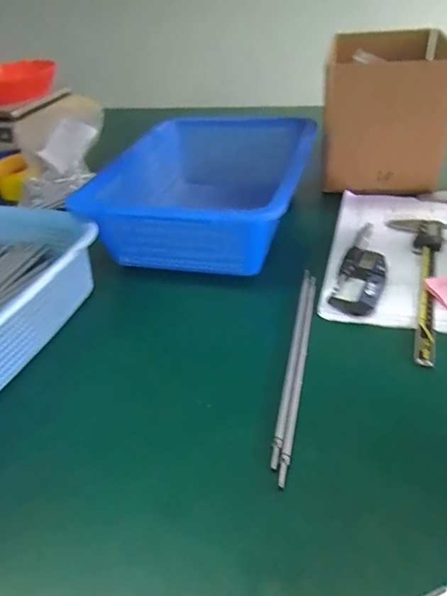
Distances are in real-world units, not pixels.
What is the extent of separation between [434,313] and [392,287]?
0.058 meters

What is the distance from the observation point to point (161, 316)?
612 mm

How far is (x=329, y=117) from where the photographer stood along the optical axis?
66.9 centimetres

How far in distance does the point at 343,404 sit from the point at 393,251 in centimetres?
24.1

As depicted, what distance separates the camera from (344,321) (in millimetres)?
496

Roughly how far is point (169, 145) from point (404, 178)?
14.63 inches

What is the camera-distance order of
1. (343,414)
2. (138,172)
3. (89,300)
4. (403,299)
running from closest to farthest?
(343,414), (403,299), (89,300), (138,172)

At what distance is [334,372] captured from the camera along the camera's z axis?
0.441 meters

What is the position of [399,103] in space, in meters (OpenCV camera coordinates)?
(0.246, -0.271, 0.637)

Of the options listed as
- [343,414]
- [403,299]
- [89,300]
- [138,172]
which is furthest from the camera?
[138,172]

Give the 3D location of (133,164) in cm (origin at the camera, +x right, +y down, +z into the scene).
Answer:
(-13.5, -20.0, 68.2)

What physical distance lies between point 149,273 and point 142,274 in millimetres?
11

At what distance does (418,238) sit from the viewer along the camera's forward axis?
1.909ft

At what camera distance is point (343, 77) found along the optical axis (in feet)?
2.058

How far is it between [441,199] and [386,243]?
16.2cm

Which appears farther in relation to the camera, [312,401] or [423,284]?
[423,284]

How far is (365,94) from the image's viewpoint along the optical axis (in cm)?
63.8

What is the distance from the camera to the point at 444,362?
43.1 cm

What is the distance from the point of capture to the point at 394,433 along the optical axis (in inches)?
15.74

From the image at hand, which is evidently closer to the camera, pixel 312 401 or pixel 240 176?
pixel 312 401

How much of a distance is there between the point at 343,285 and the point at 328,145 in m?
0.276

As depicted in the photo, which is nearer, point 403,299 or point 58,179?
point 403,299

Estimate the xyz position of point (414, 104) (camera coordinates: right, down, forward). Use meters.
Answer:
(0.263, -0.267, 0.633)
